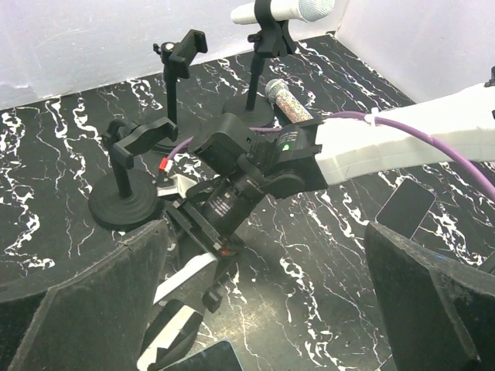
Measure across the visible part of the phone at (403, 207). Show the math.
Physical size ≈ 7.2 cm
Edges: (389, 198), (422, 219)
Size in pixels = √((422 − 389)² + (219 − 198)²) = 39 px
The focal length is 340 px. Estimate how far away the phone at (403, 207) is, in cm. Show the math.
Distance from the camera = focal length × physical size ÷ size in pixels = 340 × 7.2 ÷ 39 = 62.8 cm
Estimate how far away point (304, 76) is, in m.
0.84
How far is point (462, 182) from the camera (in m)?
0.71
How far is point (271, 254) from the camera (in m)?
0.53
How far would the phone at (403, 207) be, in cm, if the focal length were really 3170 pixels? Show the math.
Distance from the camera = focal length × physical size ÷ size in pixels = 3170 × 7.2 ÷ 39 = 585.2 cm
